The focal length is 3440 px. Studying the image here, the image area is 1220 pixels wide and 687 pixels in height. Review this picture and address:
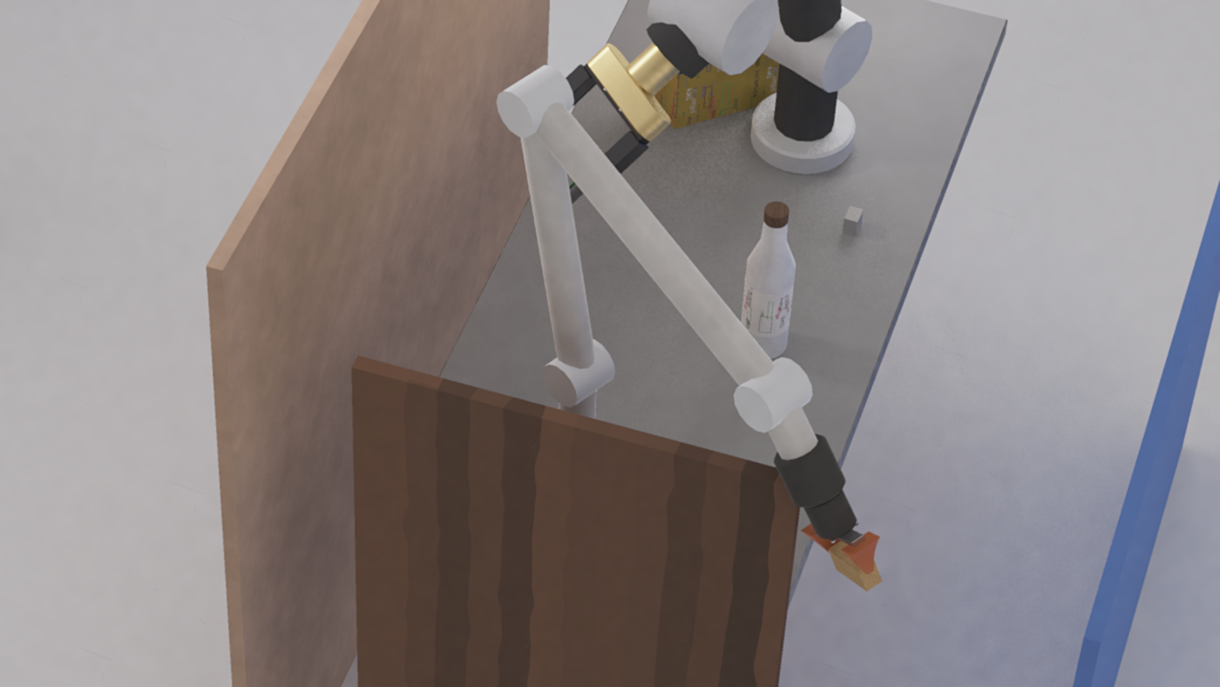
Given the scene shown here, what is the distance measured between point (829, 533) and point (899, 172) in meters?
0.909

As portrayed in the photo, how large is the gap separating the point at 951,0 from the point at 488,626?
2.184 meters

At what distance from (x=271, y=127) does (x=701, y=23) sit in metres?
1.832

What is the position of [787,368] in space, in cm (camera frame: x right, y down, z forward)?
(19.2, 2.7, 372.2)

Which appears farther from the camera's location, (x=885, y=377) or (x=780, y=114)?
(x=885, y=377)

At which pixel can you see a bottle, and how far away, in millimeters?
[769, 283], 4210 millimeters

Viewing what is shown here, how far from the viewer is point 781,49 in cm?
443.3

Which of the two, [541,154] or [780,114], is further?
[780,114]

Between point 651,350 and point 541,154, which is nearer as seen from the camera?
point 541,154

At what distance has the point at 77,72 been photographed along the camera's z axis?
575.1cm

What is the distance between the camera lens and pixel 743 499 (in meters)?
3.838

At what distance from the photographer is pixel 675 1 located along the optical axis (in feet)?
13.080

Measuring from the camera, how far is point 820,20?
4.371m

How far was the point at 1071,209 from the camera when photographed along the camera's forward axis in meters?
5.618

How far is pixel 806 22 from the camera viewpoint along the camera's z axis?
4.370m

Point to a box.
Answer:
[852,568]

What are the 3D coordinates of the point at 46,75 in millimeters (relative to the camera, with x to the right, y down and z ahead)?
(-941, -448, 5744)

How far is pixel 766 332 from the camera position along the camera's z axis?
427.1 cm

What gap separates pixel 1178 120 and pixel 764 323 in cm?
173.6
